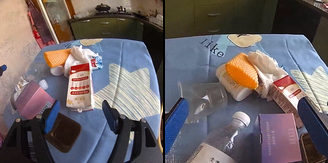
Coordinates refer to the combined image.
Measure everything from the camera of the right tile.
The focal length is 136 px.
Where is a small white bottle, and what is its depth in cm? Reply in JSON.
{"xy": [233, 85], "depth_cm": 26.3}
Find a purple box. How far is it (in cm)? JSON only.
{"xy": [278, 139], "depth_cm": 15.1}
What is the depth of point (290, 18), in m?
1.211
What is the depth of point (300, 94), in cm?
26.5
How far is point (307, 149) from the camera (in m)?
0.196
